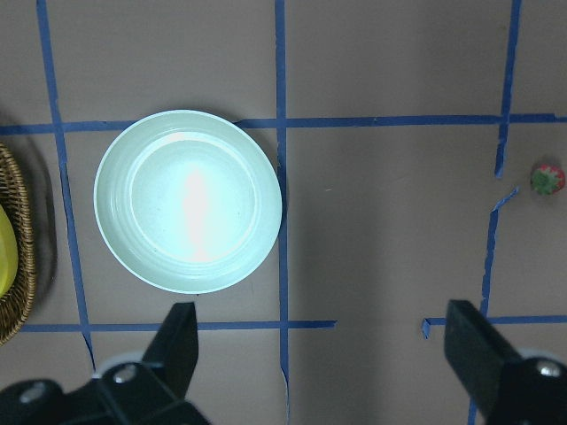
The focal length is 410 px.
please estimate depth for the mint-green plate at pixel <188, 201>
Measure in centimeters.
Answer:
45.5
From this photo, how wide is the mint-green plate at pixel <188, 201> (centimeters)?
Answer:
20.0
